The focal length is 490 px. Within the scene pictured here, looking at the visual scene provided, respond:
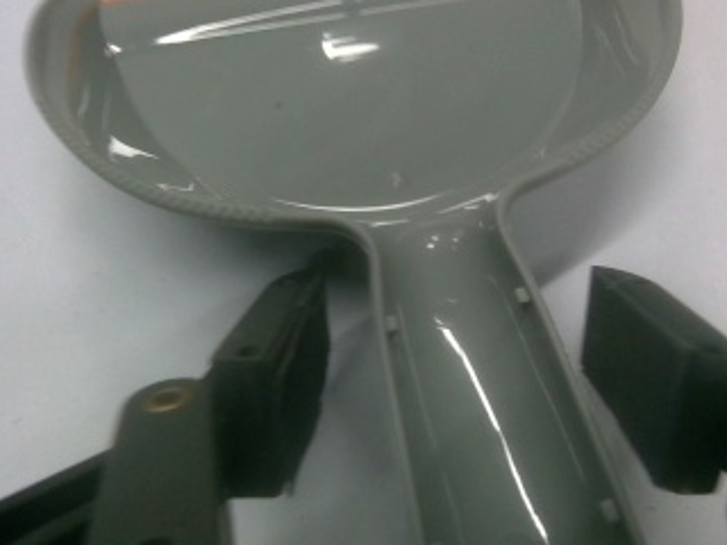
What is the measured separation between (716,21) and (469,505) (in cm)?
18.3

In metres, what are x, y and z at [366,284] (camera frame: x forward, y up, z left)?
(0.110, -0.003, -0.001)

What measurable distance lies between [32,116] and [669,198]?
7.75 inches

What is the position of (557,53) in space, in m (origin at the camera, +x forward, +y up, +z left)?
(0.154, 0.071, -0.063)

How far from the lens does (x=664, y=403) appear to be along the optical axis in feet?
0.215

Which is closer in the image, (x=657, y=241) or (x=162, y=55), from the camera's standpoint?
(x=657, y=241)

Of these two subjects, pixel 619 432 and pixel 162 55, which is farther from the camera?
pixel 162 55

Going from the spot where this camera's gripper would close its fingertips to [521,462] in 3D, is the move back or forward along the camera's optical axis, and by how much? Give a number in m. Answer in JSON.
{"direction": "back", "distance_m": 0.036}

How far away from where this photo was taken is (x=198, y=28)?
17.2 centimetres

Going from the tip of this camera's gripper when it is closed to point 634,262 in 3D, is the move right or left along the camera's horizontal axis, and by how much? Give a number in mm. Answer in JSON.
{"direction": "right", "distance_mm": 49}

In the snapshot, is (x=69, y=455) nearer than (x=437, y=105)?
Yes

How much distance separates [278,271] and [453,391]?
51 millimetres

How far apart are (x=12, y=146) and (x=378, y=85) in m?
0.115

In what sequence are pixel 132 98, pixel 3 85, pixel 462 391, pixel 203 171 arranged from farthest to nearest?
pixel 3 85, pixel 132 98, pixel 203 171, pixel 462 391

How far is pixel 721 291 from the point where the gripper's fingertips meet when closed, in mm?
69

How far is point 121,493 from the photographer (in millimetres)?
54

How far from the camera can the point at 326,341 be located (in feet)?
0.307

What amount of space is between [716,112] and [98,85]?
7.40 inches

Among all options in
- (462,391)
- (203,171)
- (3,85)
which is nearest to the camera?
(462,391)

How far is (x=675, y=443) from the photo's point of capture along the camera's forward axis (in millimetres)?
63

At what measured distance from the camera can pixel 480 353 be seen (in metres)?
0.090

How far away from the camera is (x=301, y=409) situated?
0.261 ft

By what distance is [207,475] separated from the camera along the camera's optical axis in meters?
0.055

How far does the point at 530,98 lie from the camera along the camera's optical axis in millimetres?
147

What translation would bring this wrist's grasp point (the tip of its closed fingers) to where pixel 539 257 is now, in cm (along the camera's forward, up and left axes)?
(0.6, 1.1, -2.3)

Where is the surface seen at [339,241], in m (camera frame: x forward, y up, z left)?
(0.120, 0.007, 0.005)
